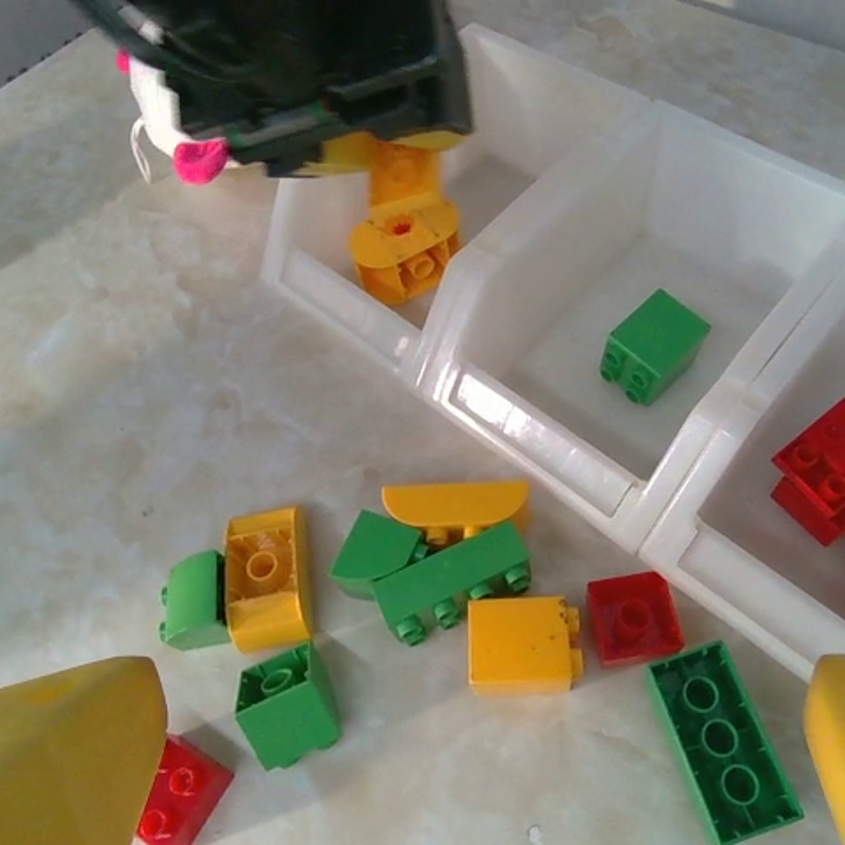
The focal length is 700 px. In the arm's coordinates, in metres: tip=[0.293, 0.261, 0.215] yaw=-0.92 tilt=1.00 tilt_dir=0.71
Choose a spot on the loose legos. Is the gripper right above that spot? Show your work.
Loose legos: pixel (523, 643)
Going straight down, the gripper lands at: (534, 795)
Gap right in the image ≈ -0.001 m
Gap up in the image ≈ 0.050 m
Image right, in the arm's axes = (cos(yaw), sin(yaw)) = (cos(-0.92), sin(-0.92)) = (0.606, -0.796)
Image up, in the arm's axes = (-sin(yaw), cos(yaw)) = (0.796, 0.606)
Move = gap right × image right + gap up × image up = -0.001 × (0.606, -0.796) + 0.050 × (0.796, 0.606) = (0.039, 0.031) m
Target = tip + move = (0.293, 0.261) + (0.039, 0.031) = (0.332, 0.292) m
Length of the move = √(0.039² + 0.031²) = 0.050 m
Lined up (within 0.02 m)? 0.050 ≥ 0.02, so no
